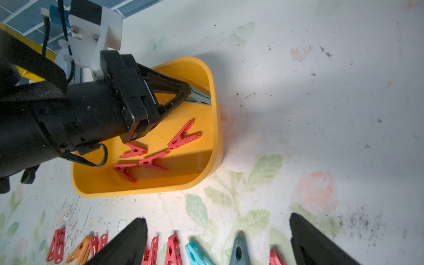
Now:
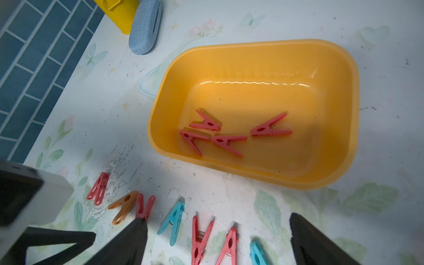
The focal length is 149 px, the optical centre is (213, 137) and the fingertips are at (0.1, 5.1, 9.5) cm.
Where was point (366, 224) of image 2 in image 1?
[266, 192]
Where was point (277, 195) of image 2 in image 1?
[201, 193]
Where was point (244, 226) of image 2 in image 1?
[181, 231]
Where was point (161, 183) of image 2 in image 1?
[110, 219]
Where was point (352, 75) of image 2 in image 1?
[208, 80]
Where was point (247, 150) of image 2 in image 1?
[170, 163]
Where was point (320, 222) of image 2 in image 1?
[235, 203]
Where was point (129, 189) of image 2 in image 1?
[84, 235]
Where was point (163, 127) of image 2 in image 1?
[92, 170]
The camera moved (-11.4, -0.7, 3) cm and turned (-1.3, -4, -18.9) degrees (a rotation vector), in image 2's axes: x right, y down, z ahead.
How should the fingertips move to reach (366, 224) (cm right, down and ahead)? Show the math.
Match in image 1: (266, 192)
Lens distortion: small
Corrected for the turn = (266, 192) rotated by (1.3, 4, 18.9) degrees = (257, 206)
Disparity in x = 257 - 366 = -109 px
Pixels from centre = 257 - 213 = 44 px
Depth = (focal length * move right - pixels from centre * move ahead) / disparity = (149 * (-11.4) - 44 * 3) / (-109) = (-1698.6 - 132) / (-109) = -1830.6 / (-109) = 16.8 cm
Right of the camera ≈ 17.3 cm
Down from the camera ≈ 9.2 cm
Offset = (right, down, depth) - fingertips = (17.3, 9.2, 16.8) - (0.1, 5.1, 9.5) = (17.2, 4.1, 7.3) cm
Between the fingers? no
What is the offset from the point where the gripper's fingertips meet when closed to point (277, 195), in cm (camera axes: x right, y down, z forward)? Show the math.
Match in image 1: (201, 193)
Lens distortion: small
Corrected for the turn = (201, 193) rotated by (1.3, 4, 18.9) degrees = (195, 184)
Disparity in x = 195 - 277 = -82 px
Pixels from centre = 195 - 213 = -18 px
Depth = (focal length * move right - pixels from centre * move ahead) / disparity = (149 * (-11.4) - (-18) * 3) / (-82) = (-1698.6 - (-54)) / (-82) = -1644.6 / (-82) = 20.1 cm
Right of the camera ≈ 8.6 cm
Down from the camera ≈ 7.3 cm
Offset = (right, down, depth) - fingertips = (8.6, 7.3, 20.1) - (0.1, 5.1, 9.5) = (8.5, 2.2, 10.6) cm
Between the fingers? no
